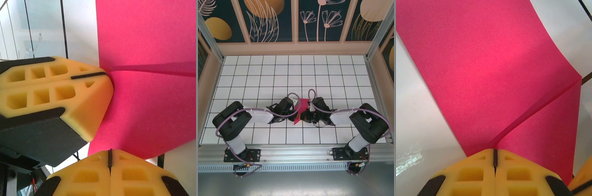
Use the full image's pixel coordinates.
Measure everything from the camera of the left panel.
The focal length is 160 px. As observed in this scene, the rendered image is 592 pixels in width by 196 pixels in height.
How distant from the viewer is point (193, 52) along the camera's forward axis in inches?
2.42

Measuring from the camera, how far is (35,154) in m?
0.09

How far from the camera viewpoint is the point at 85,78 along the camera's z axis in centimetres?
9.3

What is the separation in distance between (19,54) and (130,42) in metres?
0.26

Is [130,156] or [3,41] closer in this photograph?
[130,156]

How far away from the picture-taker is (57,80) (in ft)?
0.29

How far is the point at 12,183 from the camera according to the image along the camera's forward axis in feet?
0.35

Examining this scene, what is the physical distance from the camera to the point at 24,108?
7.6cm

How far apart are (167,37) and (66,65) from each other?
5.9 centimetres

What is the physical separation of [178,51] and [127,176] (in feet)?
0.19

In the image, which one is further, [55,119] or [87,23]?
[87,23]

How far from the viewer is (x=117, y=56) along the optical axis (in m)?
0.10

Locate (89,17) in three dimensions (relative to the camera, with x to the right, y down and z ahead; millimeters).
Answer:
(-6, -55, 111)

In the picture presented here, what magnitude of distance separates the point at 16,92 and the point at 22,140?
0.02 m

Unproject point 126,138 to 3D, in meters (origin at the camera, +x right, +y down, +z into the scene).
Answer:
(0.018, 0.026, 0.102)

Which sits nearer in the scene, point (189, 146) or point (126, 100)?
point (189, 146)

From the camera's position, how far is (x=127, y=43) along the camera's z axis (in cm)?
8.8
